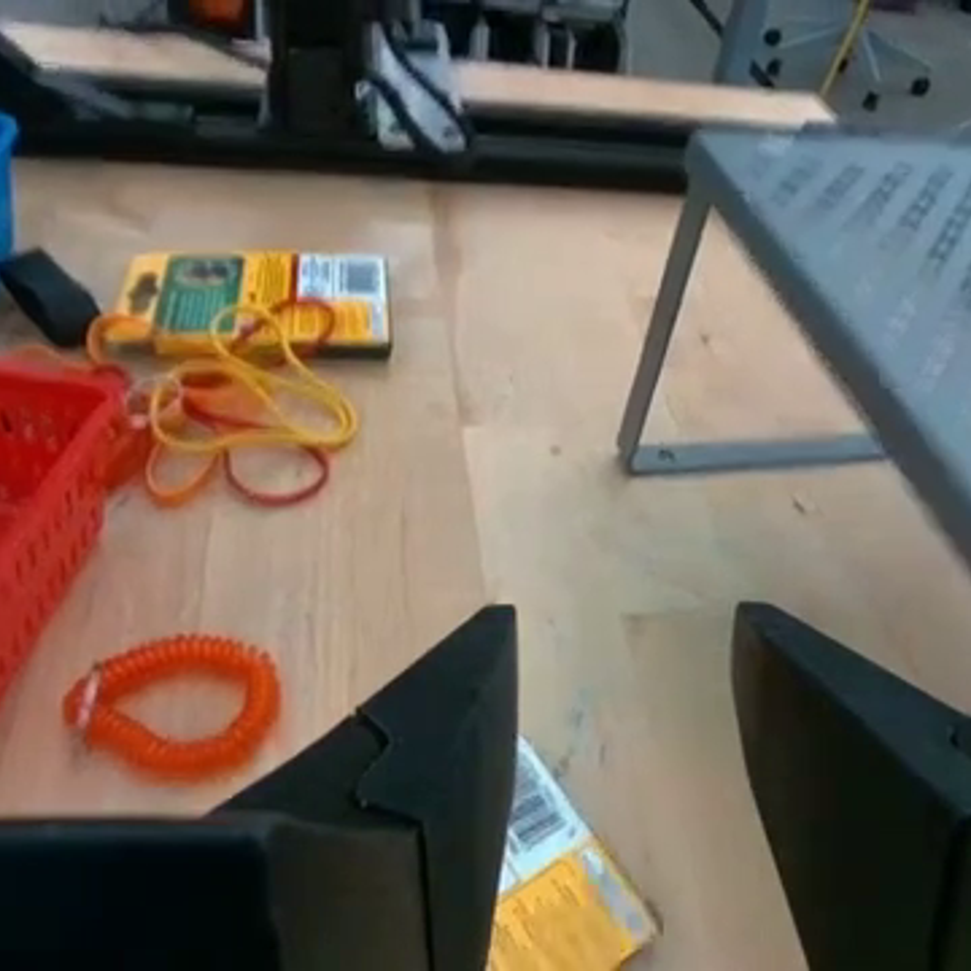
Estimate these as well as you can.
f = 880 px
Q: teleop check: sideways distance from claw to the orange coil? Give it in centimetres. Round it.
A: Left by 12cm.
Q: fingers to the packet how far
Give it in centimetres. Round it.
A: 14cm.
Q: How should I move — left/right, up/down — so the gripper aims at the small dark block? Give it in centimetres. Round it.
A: Left by 21cm, up by 1cm.
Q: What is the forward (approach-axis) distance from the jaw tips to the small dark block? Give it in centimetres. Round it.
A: 27cm.
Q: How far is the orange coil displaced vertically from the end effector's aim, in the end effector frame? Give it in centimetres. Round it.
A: Down by 9cm.
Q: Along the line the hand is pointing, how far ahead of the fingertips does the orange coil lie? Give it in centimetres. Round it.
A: 12cm.
